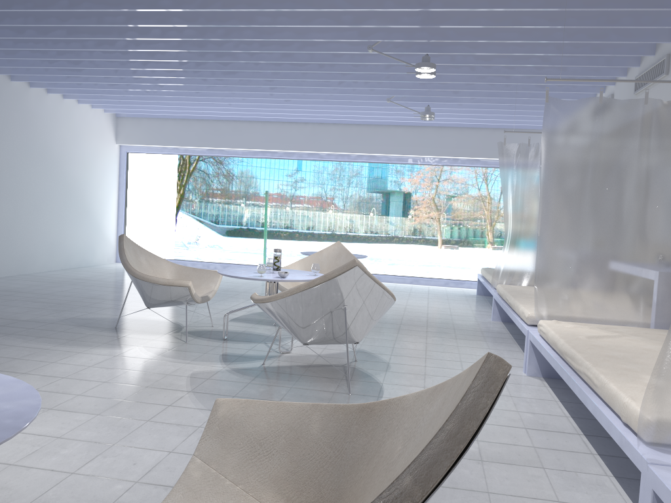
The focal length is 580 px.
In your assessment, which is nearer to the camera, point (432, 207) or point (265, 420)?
point (265, 420)

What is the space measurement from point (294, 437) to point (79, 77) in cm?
687

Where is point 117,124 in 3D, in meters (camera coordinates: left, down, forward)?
(3.64, -2.12, 9.70)

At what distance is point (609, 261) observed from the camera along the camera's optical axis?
150 inches

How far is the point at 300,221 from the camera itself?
1109cm

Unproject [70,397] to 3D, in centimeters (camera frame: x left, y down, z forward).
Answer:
(134, 74, 294)

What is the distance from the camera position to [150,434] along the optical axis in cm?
252

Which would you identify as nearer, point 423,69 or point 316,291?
point 316,291

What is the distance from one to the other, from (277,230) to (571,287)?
7.82 m

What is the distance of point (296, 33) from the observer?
4.87m

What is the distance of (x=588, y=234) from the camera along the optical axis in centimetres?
383

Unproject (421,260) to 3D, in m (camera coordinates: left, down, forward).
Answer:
(-1.59, 0.16, 10.75)

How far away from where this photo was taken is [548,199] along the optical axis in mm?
3855

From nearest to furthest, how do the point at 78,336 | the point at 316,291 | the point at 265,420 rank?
1. the point at 265,420
2. the point at 316,291
3. the point at 78,336

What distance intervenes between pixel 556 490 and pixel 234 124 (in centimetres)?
813

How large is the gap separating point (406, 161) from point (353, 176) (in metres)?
1.95

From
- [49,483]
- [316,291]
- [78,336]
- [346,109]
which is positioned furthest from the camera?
[346,109]

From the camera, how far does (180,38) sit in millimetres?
5046

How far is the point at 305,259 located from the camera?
5597mm

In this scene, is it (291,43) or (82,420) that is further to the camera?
(291,43)

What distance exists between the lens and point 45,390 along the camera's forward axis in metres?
3.02

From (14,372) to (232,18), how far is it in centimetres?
302

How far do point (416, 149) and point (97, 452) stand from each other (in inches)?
290
